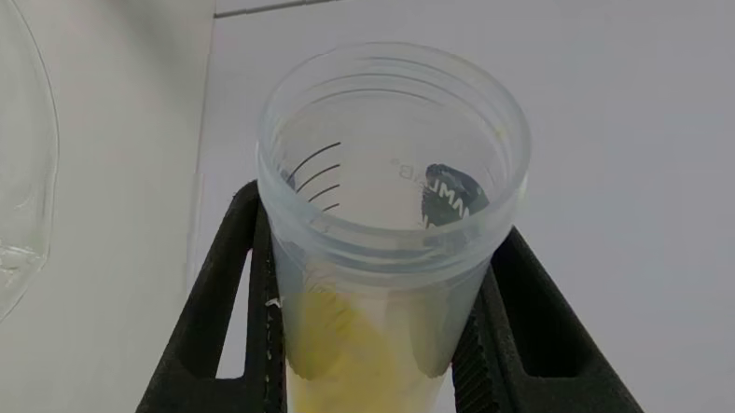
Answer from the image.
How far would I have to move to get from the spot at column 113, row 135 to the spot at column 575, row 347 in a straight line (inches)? The distance is about 10.8 inches.
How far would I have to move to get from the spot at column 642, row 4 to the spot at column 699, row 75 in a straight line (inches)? The distance is about 1.9 inches.
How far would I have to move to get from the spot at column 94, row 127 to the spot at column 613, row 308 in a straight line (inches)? The distance is about 10.5 inches.
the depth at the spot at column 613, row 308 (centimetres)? That's 30.3 centimetres.
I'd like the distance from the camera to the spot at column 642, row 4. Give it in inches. 13.2 inches, roughly.
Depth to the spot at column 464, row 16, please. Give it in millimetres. 362 millimetres, roughly.
